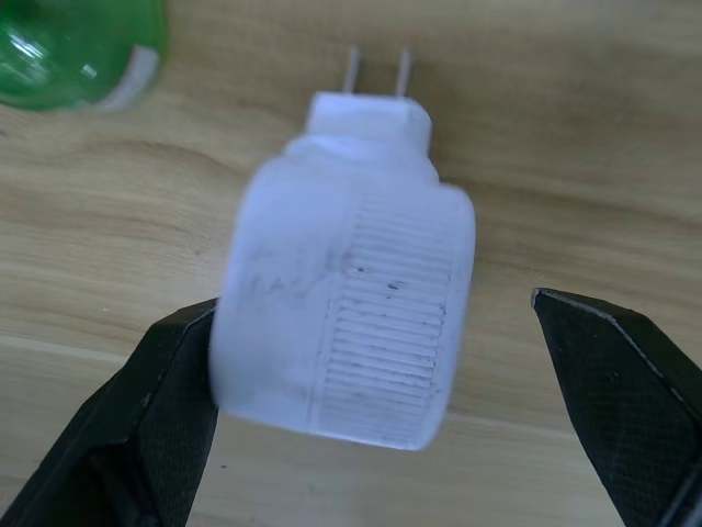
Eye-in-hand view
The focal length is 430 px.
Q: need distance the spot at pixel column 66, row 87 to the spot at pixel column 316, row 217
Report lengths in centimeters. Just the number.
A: 6.2
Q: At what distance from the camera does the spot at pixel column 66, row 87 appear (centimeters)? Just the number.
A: 8.9
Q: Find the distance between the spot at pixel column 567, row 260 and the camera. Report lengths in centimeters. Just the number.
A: 12.0
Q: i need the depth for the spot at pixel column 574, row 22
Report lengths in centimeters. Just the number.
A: 9.8
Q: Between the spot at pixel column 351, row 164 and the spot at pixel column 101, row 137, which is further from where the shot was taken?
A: spot at pixel column 101, row 137
